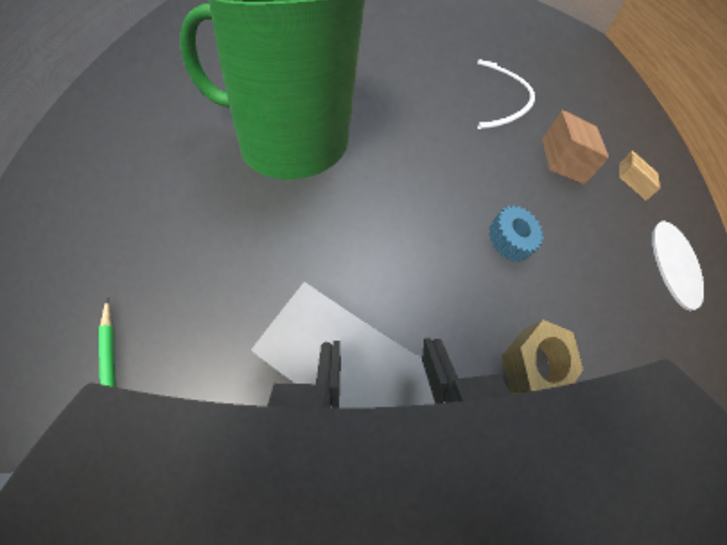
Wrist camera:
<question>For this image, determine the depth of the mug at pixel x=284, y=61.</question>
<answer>about 12.1 centimeters</answer>
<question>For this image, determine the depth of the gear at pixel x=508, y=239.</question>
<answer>about 18.1 centimeters</answer>
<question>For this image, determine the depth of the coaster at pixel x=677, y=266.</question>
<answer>about 21.2 centimeters</answer>
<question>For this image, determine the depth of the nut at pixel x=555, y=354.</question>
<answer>about 16.2 centimeters</answer>
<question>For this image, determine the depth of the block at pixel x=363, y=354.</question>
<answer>about 13.3 centimeters</answer>
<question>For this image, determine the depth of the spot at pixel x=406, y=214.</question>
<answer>about 19.6 centimeters</answer>
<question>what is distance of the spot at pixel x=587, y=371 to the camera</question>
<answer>about 16.8 centimeters</answer>
